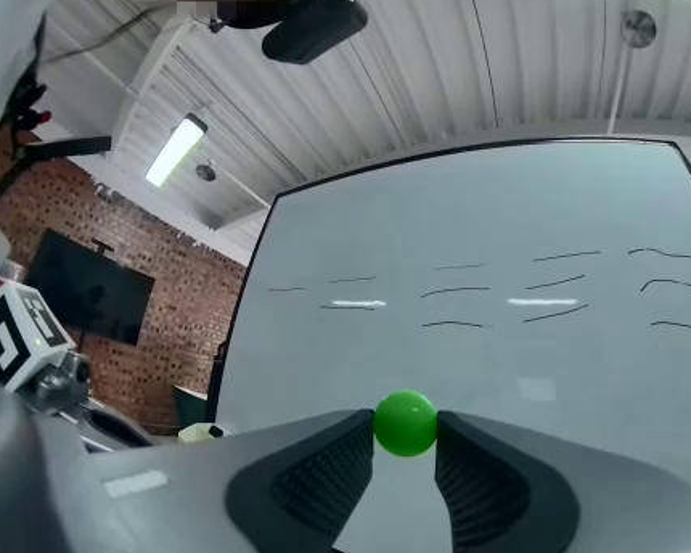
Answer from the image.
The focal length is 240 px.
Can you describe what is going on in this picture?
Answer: A gripper with two dark fingers holds a round green object in front of a large whiteboard marked with rows of short black lines. A brick wall with a dark screen is on the left, and a white ribbed ceiling with a lit lamp is overhead.
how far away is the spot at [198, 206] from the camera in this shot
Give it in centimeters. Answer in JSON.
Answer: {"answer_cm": 285.4}
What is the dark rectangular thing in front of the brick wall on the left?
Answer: It looks like a flat screen, such as a television.
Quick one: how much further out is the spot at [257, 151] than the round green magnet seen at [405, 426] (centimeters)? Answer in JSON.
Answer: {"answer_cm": 183.9}
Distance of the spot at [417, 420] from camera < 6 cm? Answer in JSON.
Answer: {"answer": false}
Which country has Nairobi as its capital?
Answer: Kenya
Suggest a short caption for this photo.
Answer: Gripper holding a green ball at a whiteboard
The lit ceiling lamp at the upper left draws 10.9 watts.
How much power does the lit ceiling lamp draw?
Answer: The lit ceiling lamp draws 10.9 watts.
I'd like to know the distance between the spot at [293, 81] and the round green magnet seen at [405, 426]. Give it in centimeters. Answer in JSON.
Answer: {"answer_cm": 181.5}
